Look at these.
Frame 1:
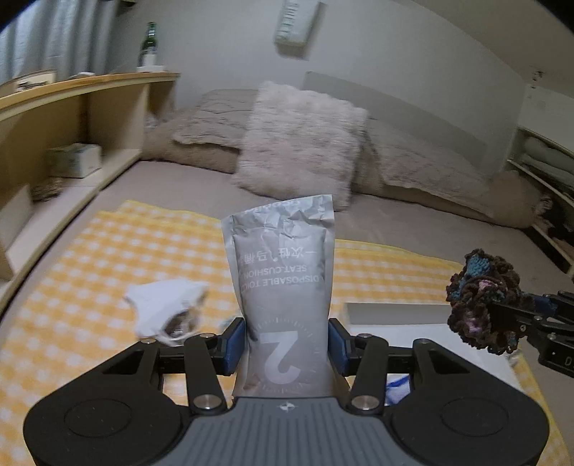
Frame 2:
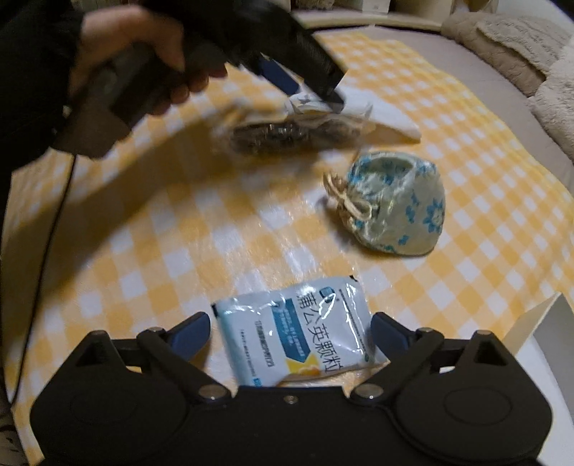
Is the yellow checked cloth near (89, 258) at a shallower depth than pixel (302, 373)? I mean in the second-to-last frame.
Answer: No.
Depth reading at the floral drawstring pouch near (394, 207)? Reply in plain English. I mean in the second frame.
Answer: Relative to the camera, the floral drawstring pouch near (394, 207) sits at a depth of 17.5 centimetres.
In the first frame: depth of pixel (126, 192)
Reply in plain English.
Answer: From the lens, pixel (126, 192) is about 58.6 centimetres away.
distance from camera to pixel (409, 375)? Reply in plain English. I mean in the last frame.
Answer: The photo places pixel (409, 375) at a depth of 6.2 centimetres.
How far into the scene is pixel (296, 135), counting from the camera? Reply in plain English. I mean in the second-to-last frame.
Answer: The distance between the lens and pixel (296, 135) is 70.4 centimetres.
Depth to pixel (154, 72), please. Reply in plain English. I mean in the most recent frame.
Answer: Pixel (154, 72) sits 12.0 centimetres from the camera.
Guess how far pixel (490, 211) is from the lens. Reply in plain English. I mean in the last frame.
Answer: From where the picture was taken, pixel (490, 211) is about 21.9 centimetres away.
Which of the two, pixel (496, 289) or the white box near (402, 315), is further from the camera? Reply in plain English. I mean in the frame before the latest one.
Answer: Ranking pixel (496, 289) and the white box near (402, 315) by depth, the farther comes out as the white box near (402, 315).
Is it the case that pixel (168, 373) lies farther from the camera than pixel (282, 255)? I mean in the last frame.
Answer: No.
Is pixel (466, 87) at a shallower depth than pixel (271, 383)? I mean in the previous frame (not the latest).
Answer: No.
